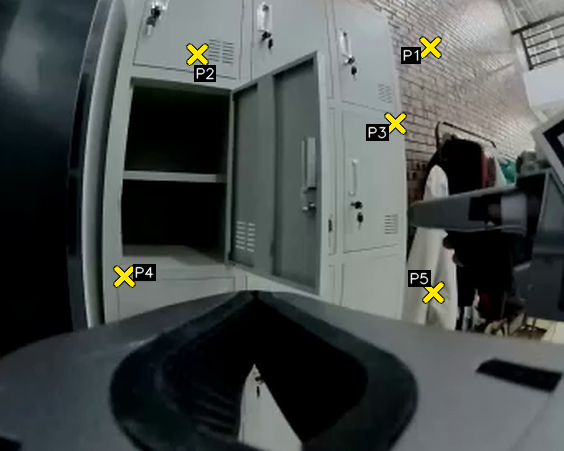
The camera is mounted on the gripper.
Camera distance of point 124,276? 46.6 cm
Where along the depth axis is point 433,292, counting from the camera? 118.0 cm
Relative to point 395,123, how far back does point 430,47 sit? 87.1 cm
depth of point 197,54 47.9 cm
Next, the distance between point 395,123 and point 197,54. 67.7 cm
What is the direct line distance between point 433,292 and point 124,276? 130.7 cm
